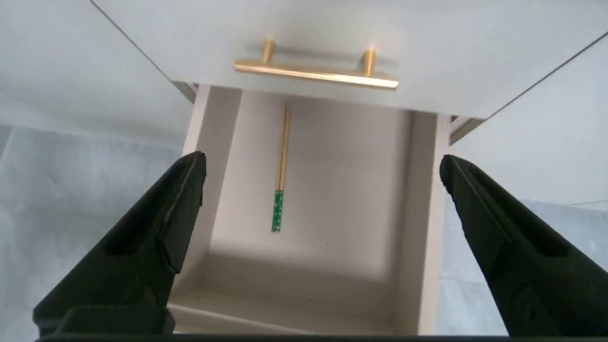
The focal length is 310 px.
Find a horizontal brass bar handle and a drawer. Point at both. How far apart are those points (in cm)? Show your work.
Horizontal brass bar handle: at (364, 79), depth: about 28.0 cm
Drawer: at (469, 50), depth: about 24.4 cm
Offset in the image plane: about 7.7 cm
Depth offset = 28.0 - 24.4 = 3.6 cm
Total distance = sqrt(offset in the image plane^2 + depth offset^2) = sqrt(7.7^2 + 3.6^2) = 8.5 cm
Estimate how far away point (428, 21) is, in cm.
21.6
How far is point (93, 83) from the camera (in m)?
0.444
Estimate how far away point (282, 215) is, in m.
0.541
